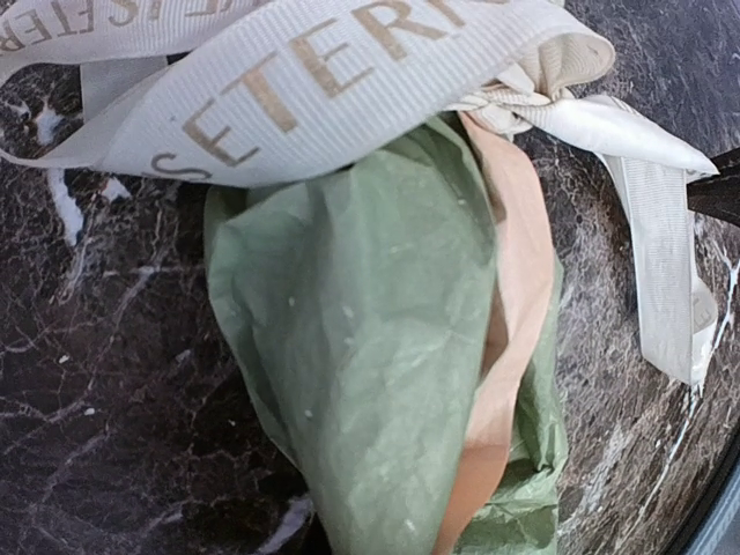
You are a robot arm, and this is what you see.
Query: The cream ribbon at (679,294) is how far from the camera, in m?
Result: 0.116
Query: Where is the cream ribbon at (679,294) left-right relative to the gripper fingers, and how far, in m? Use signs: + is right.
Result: +0.117
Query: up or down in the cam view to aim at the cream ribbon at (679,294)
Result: up
